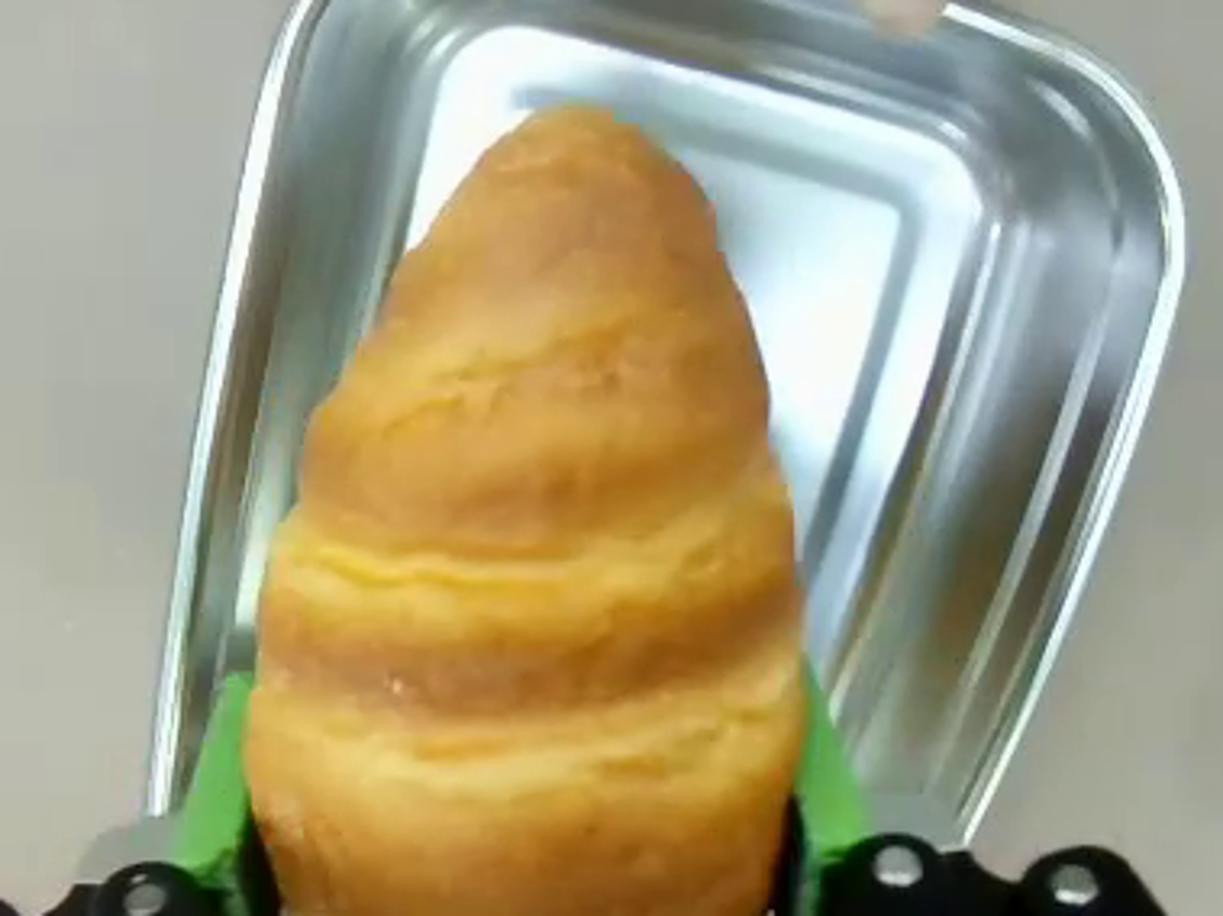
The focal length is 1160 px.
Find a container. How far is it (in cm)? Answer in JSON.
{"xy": [1040, 417], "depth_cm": 16.8}
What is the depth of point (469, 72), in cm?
19.1
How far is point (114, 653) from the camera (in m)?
0.235
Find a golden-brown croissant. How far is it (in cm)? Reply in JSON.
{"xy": [530, 640], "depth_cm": 10.2}
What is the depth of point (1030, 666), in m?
0.155
